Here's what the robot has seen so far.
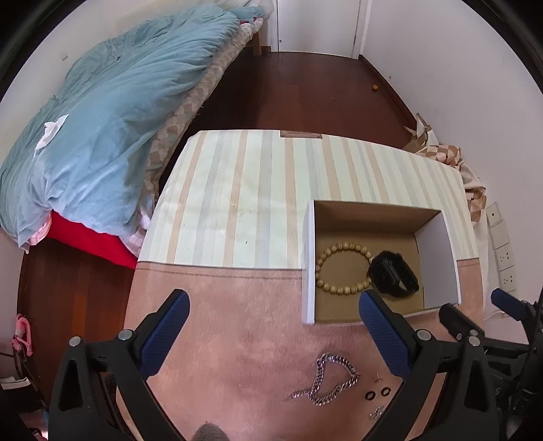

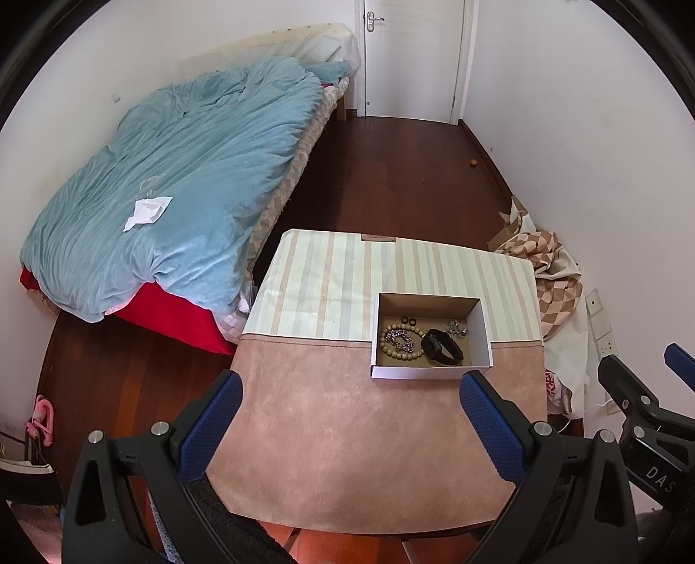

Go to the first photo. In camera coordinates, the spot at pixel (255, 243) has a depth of 26.4 cm.
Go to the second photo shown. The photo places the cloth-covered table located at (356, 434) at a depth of 36.4 cm.
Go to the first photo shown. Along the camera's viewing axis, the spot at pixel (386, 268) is 20.5 cm out.
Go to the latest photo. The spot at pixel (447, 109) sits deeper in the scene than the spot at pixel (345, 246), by 130.7 cm.
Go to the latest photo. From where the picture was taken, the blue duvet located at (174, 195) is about 44.2 cm away.
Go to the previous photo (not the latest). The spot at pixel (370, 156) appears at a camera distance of 32.3 cm.
